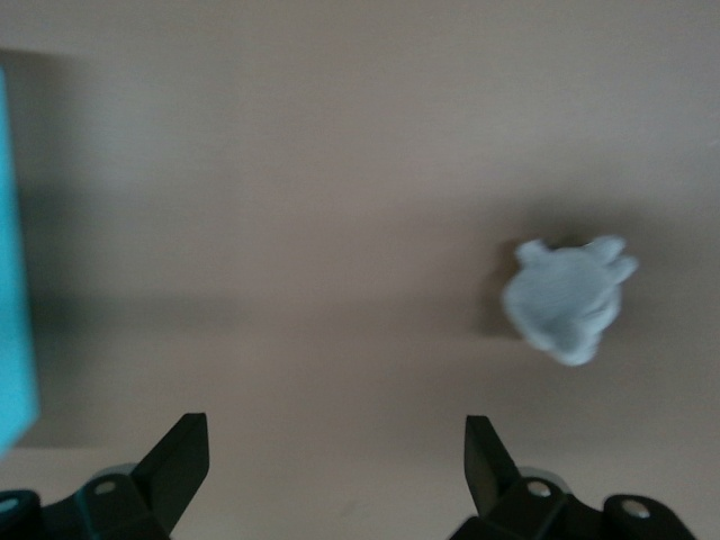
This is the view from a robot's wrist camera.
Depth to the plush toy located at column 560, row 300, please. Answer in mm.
Roughly 360 mm
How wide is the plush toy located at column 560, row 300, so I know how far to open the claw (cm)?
Roughly 8.6 cm
